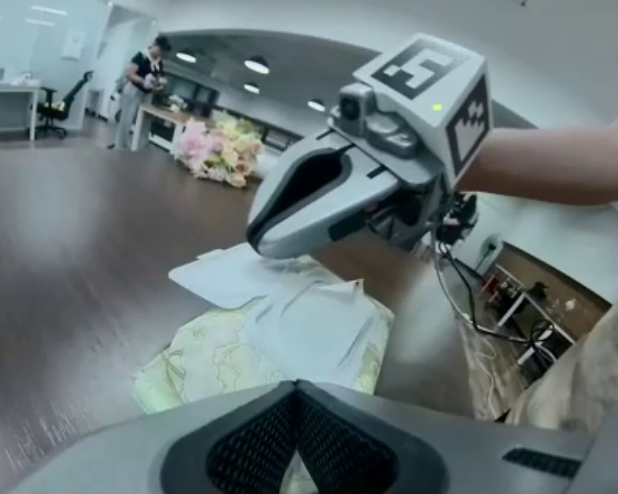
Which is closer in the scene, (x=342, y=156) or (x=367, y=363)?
(x=367, y=363)

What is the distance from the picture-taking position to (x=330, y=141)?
0.606 ft

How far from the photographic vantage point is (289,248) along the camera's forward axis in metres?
0.157

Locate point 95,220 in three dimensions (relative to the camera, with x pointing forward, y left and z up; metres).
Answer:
(0.206, 0.238, 0.035)

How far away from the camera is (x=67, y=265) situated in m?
0.140

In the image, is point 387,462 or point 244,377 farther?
point 244,377

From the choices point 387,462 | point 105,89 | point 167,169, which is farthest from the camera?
point 105,89

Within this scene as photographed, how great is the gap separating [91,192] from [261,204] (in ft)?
0.908

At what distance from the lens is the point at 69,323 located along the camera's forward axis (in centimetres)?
10.6

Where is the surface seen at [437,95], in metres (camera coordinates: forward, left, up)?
(0.126, -0.080, 0.094)

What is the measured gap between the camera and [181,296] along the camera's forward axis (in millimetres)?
180

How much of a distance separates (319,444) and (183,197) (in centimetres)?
39.6

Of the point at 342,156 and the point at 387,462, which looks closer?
the point at 387,462

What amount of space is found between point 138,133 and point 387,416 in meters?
3.466

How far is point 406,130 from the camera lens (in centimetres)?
14.9

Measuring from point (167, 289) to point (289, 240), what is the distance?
0.389 ft

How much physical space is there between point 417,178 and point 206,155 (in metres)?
0.489

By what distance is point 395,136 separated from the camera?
0.149 metres

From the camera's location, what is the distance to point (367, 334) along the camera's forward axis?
14.5 cm

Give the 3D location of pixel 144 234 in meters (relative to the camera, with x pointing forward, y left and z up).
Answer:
(0.228, 0.183, 0.017)

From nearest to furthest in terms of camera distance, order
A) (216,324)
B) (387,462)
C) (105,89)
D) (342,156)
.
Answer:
(387,462), (216,324), (342,156), (105,89)

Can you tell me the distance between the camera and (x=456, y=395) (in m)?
0.220

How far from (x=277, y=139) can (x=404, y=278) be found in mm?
3238
